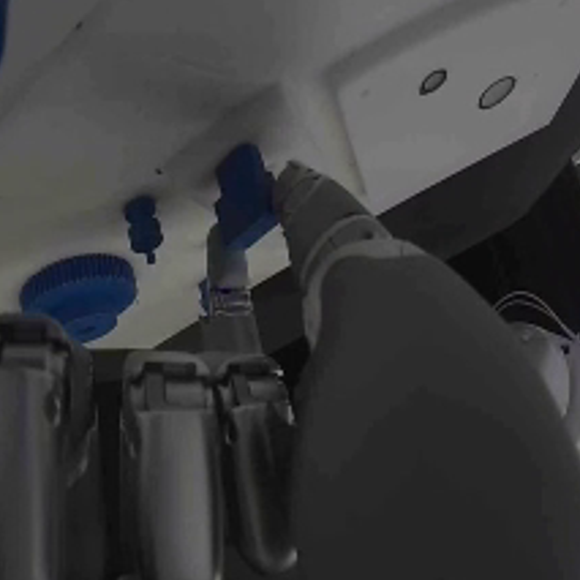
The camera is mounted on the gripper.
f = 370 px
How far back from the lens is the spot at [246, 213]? From the lens, the spot at [246, 213] is about 13.1 cm away.
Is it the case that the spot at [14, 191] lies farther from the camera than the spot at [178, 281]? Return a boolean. false
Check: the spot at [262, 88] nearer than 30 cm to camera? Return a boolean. true
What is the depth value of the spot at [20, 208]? The distance from the camera to the spot at [20, 208] is 11.1 cm.
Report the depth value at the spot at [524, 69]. The camera depth at the spot at [524, 69] is 15.0 cm.
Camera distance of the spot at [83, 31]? The camera sees the spot at [83, 31] at a depth of 7.1 cm.
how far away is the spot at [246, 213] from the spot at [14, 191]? As the crow flies, the spot at [14, 191] to the spot at [246, 213] is 8.3 cm.
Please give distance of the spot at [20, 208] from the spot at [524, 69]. In the real scene, the spot at [20, 208] and the spot at [524, 69] are separated by 22.7 cm, point to point.
